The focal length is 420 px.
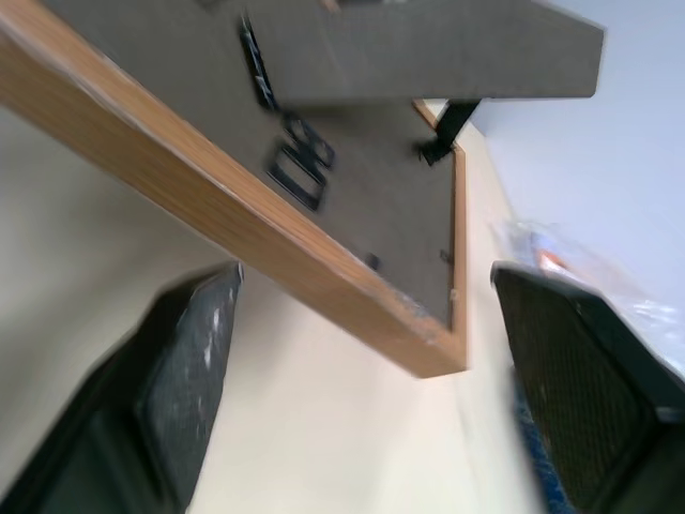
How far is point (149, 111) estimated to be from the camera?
86 millimetres

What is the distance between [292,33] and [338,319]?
0.292 feet

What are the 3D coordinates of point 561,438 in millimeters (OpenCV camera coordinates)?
(39, 31, 72)

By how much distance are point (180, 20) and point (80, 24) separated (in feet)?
0.10

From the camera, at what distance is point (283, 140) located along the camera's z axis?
4.88 inches

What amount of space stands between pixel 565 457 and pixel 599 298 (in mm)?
28

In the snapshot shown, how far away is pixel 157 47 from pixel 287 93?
0.04 meters

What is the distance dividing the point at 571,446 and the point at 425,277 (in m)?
0.10

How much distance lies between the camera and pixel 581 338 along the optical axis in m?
0.07

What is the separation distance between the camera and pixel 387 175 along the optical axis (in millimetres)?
178

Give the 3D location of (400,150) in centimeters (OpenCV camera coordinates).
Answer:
(3.1, -5.2, 20.6)

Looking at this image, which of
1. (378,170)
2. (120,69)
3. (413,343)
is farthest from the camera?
(378,170)

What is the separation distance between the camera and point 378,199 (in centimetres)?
15.8

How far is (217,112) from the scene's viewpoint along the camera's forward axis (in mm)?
104

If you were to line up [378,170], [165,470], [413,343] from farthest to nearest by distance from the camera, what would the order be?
[378,170] → [413,343] → [165,470]

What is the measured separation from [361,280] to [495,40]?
9.5 cm

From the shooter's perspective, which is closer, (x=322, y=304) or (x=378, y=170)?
(x=322, y=304)

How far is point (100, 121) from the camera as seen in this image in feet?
0.27

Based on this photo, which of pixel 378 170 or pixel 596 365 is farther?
pixel 378 170

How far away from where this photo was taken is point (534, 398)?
0.08 metres

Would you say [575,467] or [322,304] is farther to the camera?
[322,304]

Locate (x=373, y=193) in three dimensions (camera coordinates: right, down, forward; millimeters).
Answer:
(13, -23, 157)

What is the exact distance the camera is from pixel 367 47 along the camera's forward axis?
0.442 ft
